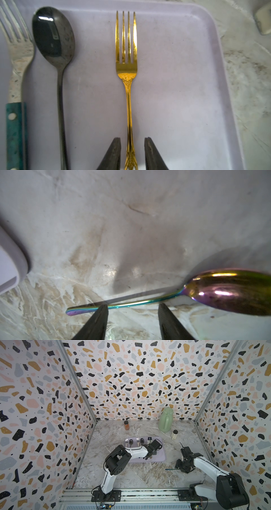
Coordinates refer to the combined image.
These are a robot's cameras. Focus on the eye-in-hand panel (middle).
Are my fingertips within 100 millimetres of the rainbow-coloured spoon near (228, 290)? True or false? True.
